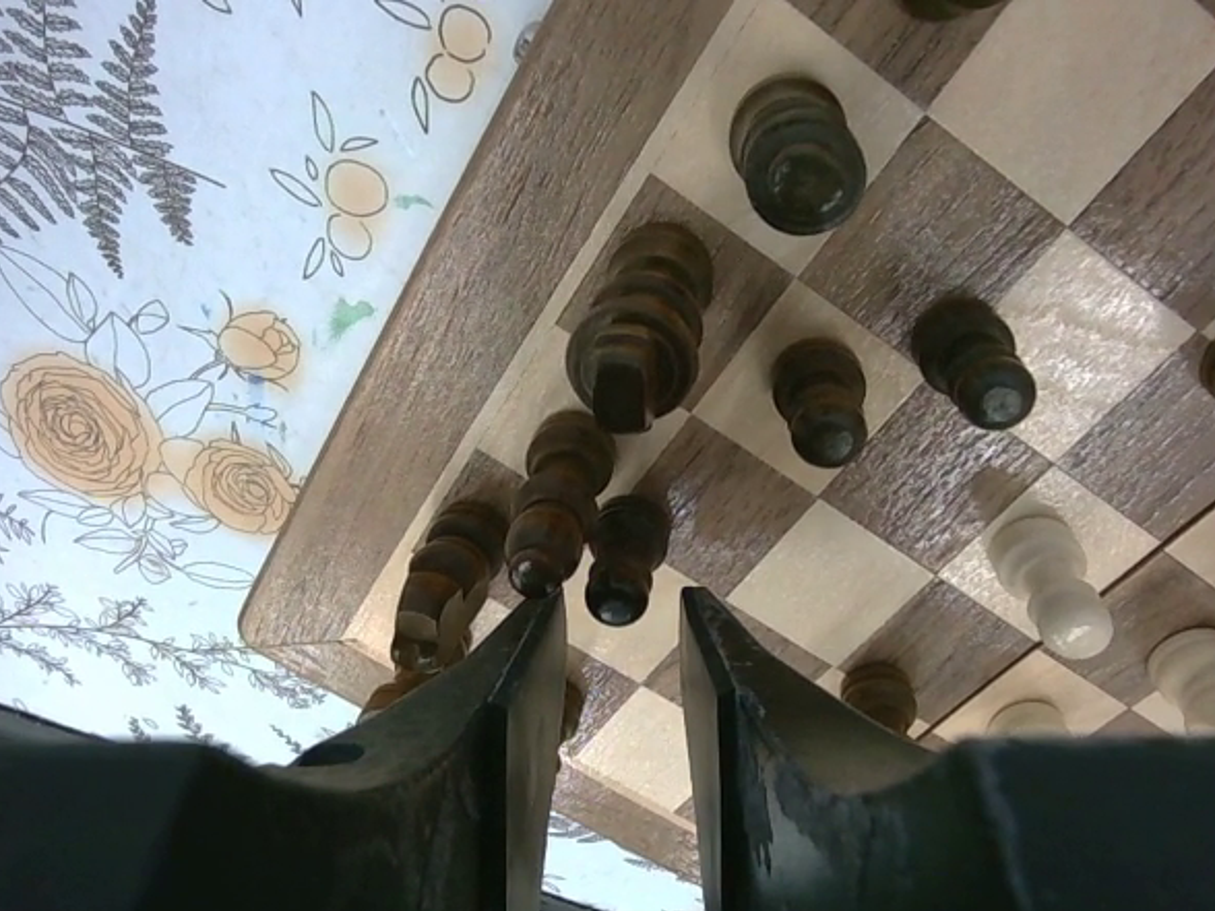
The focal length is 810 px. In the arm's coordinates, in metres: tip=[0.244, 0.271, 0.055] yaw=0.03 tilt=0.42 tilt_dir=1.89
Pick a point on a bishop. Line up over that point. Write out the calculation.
Bishop: pixel (556, 496)
Where the gripper would land: (616, 609)
Error right in the picture ~ -0.007 m
Error up in the picture ~ 0.027 m
Picture right, in the arm's axes = (cos(yaw), sin(yaw)) = (cos(0.03), sin(0.03)) = (1.000, 0.030)
Picture up, in the arm's axes = (-sin(yaw), cos(yaw)) = (-0.030, 1.000)
Move = error right * picture right + error up * picture up = -0.007 * (1.000, 0.030) + 0.027 * (-0.030, 1.000) = (-0.008, 0.027) m
Goal = tip + move = (0.244, 0.271) + (-0.008, 0.027) = (0.236, 0.298) m
Distance to move = sqrt((-0.008)**2 + 0.027**2) = 0.028 m
Lined up to begin with (within 0.02 m)? 0.028 >= 0.02, so no
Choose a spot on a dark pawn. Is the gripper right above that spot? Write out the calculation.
Dark pawn: pixel (622, 558)
Where the gripper would land: (616, 609)
Error right in the picture ~ 0.001 m
Error up in the picture ~ 0.010 m
Picture right, in the arm's axes = (cos(yaw), sin(yaw)) = (cos(0.03), sin(0.03)) = (1.000, 0.030)
Picture up, in the arm's axes = (-sin(yaw), cos(yaw)) = (-0.030, 1.000)
Move = error right * picture right + error up * picture up = 0.001 * (1.000, 0.030) + 0.010 * (-0.030, 1.000) = (0.001, 0.010) m
Goal = tip + move = (0.244, 0.271) + (0.001, 0.010) = (0.245, 0.281) m
Distance to move = sqrt(0.001**2 + 0.010**2) = 0.010 m
Lined up (within 0.02 m)? 0.010 < 0.02, so yes
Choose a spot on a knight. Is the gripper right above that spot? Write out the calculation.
Knight: pixel (635, 325)
Where the gripper would land: (616, 609)
Error right in the picture ~ 0.008 m
Error up in the picture ~ 0.060 m
Picture right, in the arm's axes = (cos(yaw), sin(yaw)) = (cos(0.03), sin(0.03)) = (1.000, 0.030)
Picture up, in the arm's axes = (-sin(yaw), cos(yaw)) = (-0.030, 1.000)
Move = error right * picture right + error up * picture up = 0.008 * (1.000, 0.030) + 0.060 * (-0.030, 1.000) = (0.006, 0.060) m
Goal = tip + move = (0.244, 0.271) + (0.006, 0.060) = (0.250, 0.331) m
Distance to move = sqrt(0.006**2 + 0.060**2) = 0.060 m
Lined up (within 0.02 m)? 0.060 >= 0.02, so no
